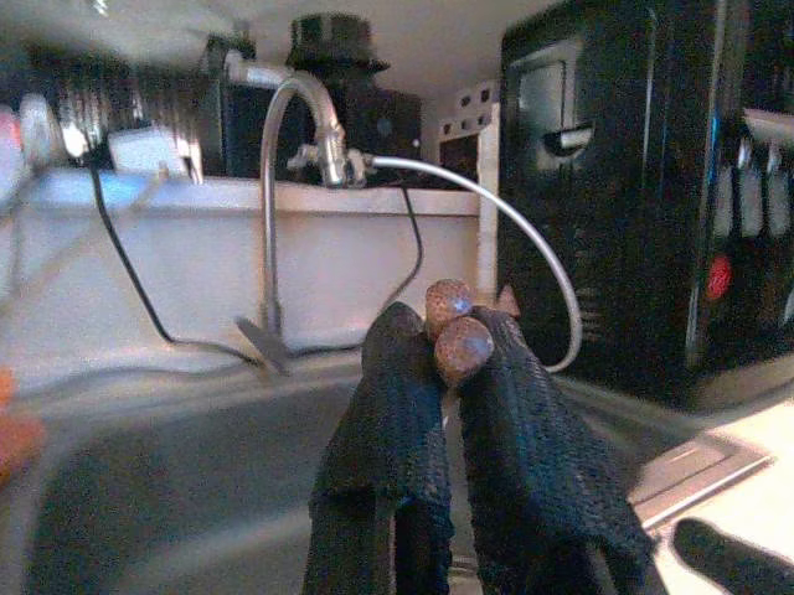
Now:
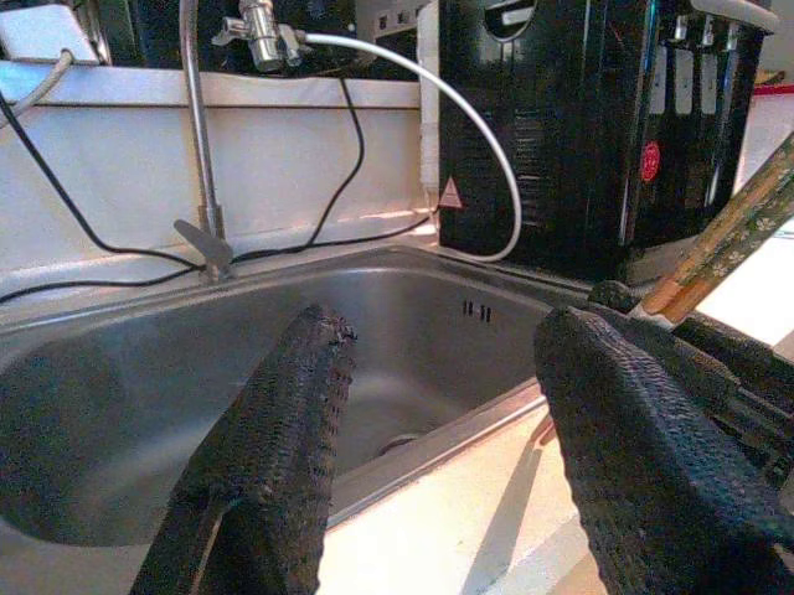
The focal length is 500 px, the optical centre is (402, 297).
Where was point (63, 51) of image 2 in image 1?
[160, 165]
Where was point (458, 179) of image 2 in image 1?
[516, 286]
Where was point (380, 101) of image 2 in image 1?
[440, 208]
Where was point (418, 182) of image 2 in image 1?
[475, 287]
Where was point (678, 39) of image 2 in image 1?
[742, 161]
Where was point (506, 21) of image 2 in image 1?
[565, 143]
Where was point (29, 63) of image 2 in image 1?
[131, 175]
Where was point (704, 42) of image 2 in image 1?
[770, 164]
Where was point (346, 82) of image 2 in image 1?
[408, 192]
